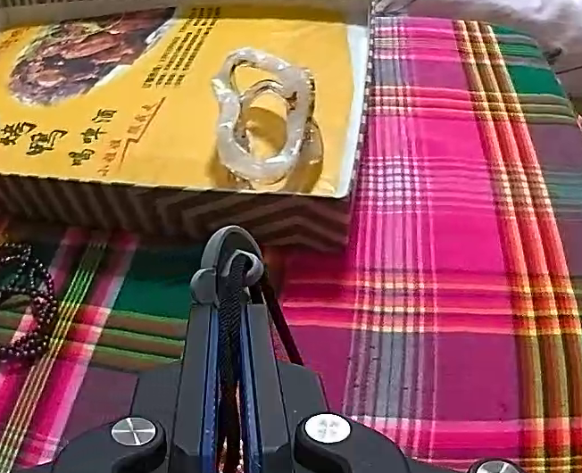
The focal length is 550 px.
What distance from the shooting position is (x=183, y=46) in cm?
35.7

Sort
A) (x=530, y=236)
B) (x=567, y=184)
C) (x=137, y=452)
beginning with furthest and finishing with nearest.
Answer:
(x=567, y=184)
(x=530, y=236)
(x=137, y=452)

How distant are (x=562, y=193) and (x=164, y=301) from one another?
20.0cm

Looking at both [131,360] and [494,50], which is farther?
[494,50]

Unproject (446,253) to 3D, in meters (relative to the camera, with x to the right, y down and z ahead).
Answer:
(0.069, 0.008, 0.236)

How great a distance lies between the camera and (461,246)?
238 mm

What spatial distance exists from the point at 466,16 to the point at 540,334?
44.7 centimetres

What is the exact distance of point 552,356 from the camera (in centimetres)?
19.8

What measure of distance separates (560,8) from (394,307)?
49.4 cm

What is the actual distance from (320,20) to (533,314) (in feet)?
0.862

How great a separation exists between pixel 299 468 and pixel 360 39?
327 mm

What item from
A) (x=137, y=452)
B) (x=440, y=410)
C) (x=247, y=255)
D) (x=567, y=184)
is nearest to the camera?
(x=137, y=452)

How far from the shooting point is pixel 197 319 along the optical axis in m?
0.113

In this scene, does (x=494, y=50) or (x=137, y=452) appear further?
(x=494, y=50)

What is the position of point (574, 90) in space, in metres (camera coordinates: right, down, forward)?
(0.337, -0.160, 0.568)

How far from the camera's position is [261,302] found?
12.7 cm

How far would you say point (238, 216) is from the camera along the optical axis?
227 mm

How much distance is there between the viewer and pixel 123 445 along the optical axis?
0.076m

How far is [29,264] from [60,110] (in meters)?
0.124

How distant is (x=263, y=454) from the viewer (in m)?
0.080

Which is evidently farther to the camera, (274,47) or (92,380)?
(274,47)

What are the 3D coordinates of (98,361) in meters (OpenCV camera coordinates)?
(-0.075, 0.051, 0.206)

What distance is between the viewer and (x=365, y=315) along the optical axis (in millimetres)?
218
